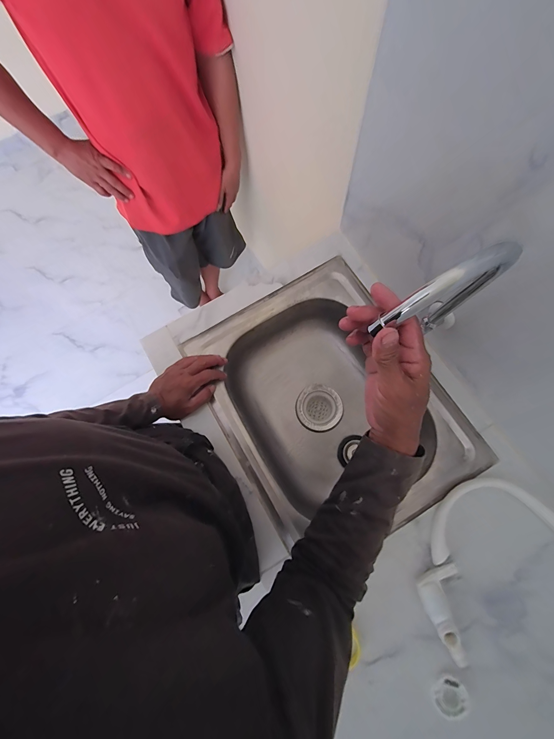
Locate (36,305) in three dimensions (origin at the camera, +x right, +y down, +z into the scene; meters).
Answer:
(-1.449, -0.387, 1.771)

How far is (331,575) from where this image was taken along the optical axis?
0.33m

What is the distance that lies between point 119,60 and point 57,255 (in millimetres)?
1670

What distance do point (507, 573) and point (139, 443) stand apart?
605 millimetres

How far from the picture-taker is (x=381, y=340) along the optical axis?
0.908 feet

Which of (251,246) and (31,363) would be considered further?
(31,363)

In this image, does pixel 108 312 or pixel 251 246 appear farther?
pixel 108 312

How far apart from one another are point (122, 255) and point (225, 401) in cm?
171.5

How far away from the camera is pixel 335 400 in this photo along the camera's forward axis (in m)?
0.70

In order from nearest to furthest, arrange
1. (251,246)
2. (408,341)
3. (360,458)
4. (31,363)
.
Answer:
1. (408,341)
2. (360,458)
3. (251,246)
4. (31,363)

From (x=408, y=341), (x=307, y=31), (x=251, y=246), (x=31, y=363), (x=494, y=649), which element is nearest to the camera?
(x=408, y=341)

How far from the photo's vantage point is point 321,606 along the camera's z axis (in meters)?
0.31

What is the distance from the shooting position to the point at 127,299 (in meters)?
1.75

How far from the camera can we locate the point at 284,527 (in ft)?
1.73

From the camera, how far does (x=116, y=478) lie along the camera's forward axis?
0.26 metres

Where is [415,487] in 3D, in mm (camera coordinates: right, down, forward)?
(253, 216, 538)

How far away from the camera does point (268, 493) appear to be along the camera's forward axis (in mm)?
542

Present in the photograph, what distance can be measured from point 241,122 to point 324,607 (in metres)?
1.11

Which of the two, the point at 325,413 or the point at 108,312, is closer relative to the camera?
the point at 325,413

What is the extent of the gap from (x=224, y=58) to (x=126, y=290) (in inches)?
53.07

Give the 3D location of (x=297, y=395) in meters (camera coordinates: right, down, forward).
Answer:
(0.049, 0.062, 0.708)

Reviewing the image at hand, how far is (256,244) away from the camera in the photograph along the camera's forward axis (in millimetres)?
1335

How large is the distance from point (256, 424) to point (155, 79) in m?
0.81
